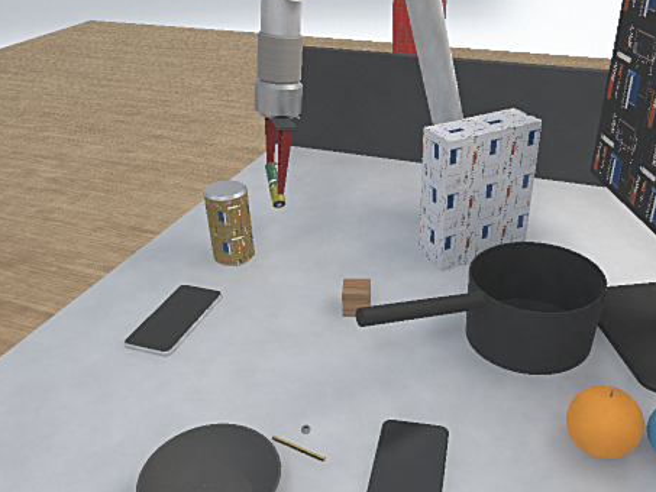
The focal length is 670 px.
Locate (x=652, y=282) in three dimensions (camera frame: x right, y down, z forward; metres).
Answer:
(0.475, 0.054, 0.955)

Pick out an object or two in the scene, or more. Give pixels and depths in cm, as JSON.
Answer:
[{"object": "cube", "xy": [355, 295], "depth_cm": 91.5}, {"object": "box", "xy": [477, 185], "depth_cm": 97.6}, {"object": "pot", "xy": [523, 288], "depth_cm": 93.7}]

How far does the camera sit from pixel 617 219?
1147mm

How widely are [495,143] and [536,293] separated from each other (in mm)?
221

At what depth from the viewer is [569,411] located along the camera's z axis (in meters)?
0.689

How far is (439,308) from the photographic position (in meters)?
0.770

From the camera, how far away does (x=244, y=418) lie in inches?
30.25

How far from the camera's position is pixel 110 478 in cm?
70.2

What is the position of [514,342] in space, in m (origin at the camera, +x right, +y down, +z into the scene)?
(0.226, 0.117, 0.794)

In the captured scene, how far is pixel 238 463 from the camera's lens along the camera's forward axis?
0.699m

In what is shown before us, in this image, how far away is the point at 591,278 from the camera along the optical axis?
0.856 meters

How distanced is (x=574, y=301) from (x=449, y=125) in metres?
0.307

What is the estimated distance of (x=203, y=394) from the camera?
808mm
